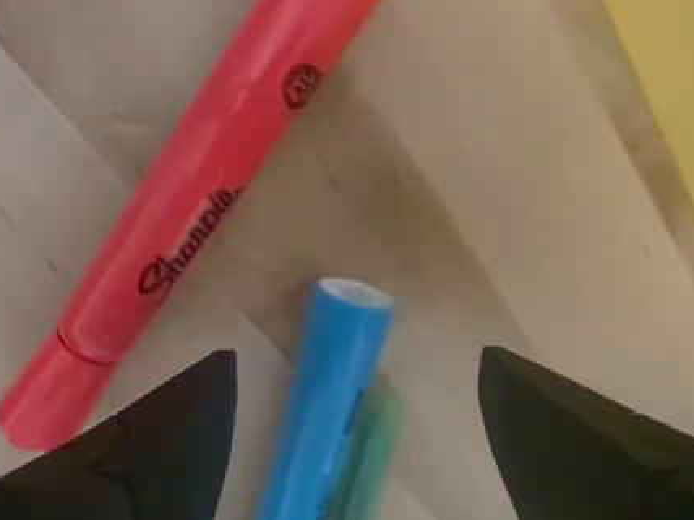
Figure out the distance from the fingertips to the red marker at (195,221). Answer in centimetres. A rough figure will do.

about 5 centimetres

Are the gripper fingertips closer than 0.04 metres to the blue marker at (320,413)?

yes

